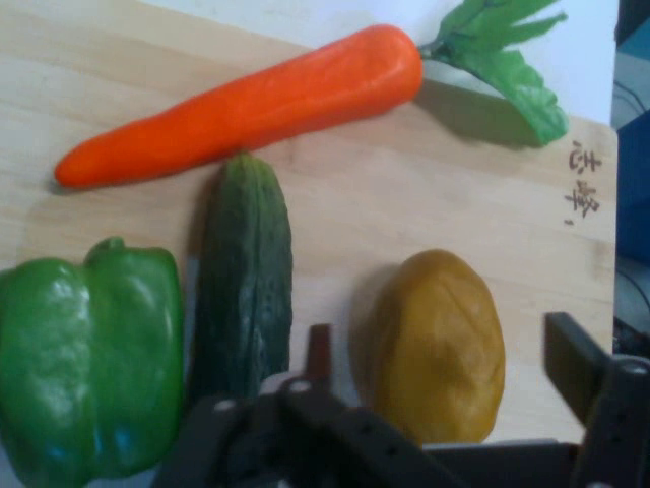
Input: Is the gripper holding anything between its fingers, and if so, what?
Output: No, it doesn't appear to be holding anything
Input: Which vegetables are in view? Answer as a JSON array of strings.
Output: ["carrot", "cucumber", "green bell pepper", "potato"]
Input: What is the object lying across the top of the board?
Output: An orange carrot with green leaves
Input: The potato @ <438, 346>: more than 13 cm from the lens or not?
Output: Yep
